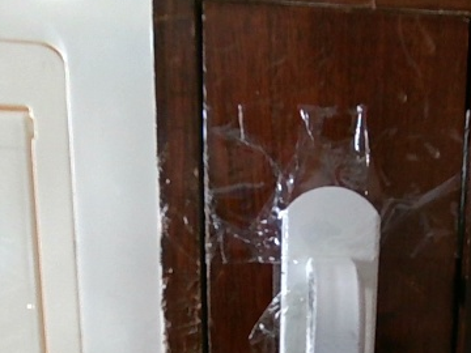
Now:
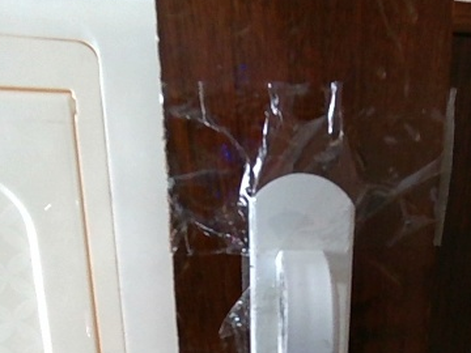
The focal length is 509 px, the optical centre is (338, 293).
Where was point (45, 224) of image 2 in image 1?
out of view
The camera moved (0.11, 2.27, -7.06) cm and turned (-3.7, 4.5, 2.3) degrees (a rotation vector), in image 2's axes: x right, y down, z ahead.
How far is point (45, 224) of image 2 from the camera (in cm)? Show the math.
Same point in image 1: out of view, so can't triangulate
Depth ~ 23.5 cm
